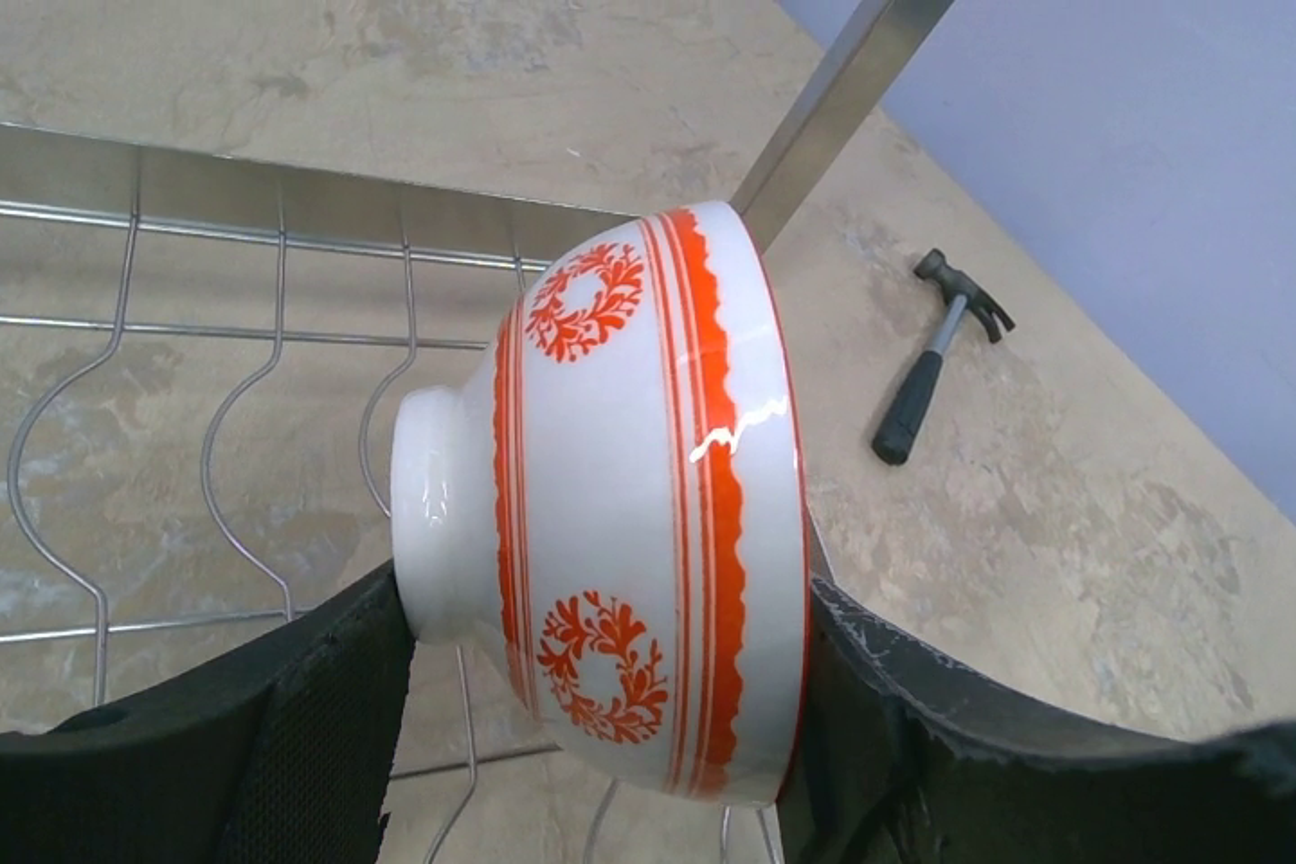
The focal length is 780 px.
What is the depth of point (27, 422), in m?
0.222
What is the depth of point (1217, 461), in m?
0.490
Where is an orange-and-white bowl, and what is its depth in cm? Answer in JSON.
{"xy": [600, 485], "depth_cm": 10.1}
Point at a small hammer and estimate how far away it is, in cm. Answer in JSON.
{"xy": [965, 297], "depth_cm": 44.5}
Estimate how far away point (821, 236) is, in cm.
44.2
